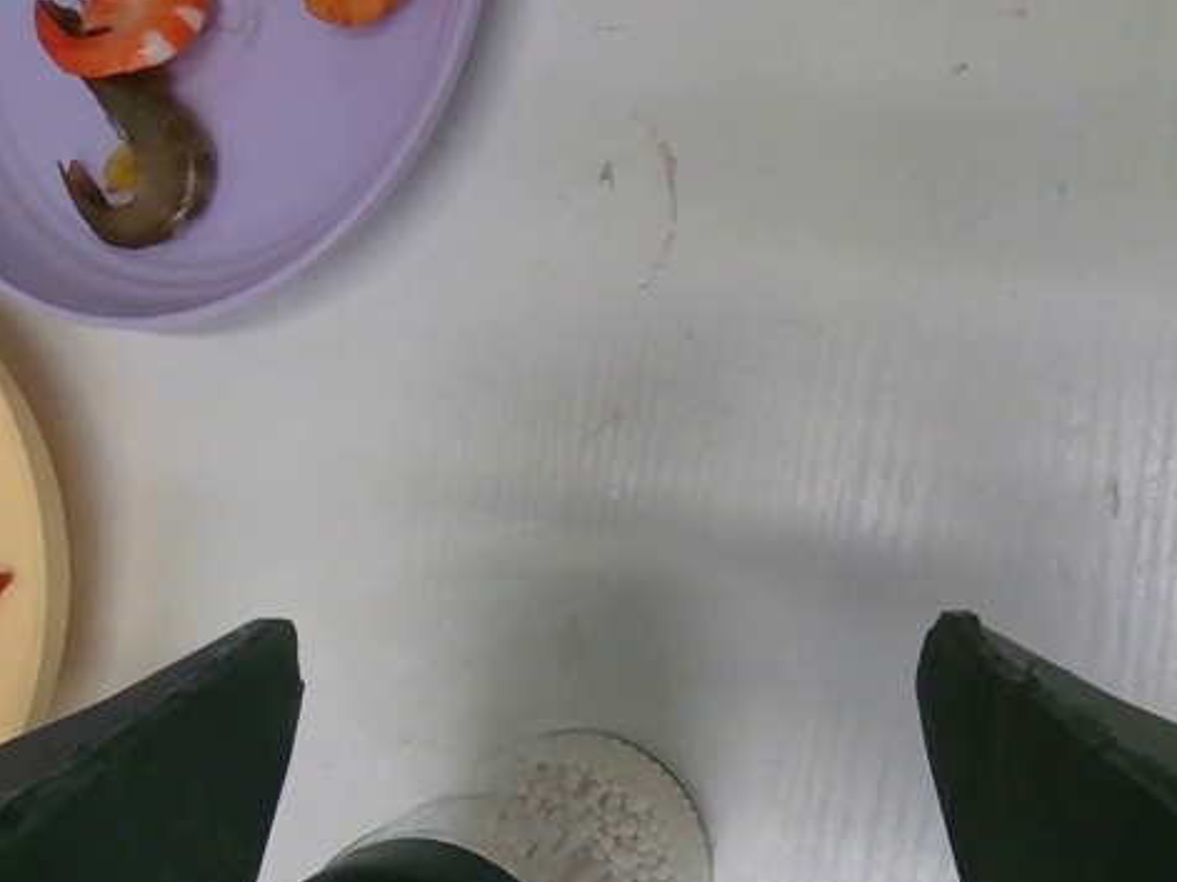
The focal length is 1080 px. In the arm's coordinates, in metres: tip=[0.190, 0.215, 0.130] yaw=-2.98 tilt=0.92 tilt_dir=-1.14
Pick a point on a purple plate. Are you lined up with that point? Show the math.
Purple plate: at (318, 98)
Spot straight below the gripper: (777, 582)
Error right in the image ≈ -0.122 m
Error up in the image ≈ 0.128 m
Image right, in the arm's axes = (cos(yaw), sin(yaw)) = (cos(-2.98), sin(-2.98)) = (-0.987, -0.161)
Image up, in the arm's axes = (-sin(yaw), cos(yaw)) = (0.161, -0.987)
Move = error right × image right + error up × image up = -0.122 × (-0.987, -0.161) + 0.128 × (0.161, -0.987) = (0.141, -0.107) m
Goal = tip + move = (0.190, 0.215) + (0.141, -0.107) = (0.331, 0.108) m
Distance to move = √(0.141² + (-0.107)²) = 0.177 m
Lined up (within 0.02 m)? 0.177 ≥ 0.02, so no
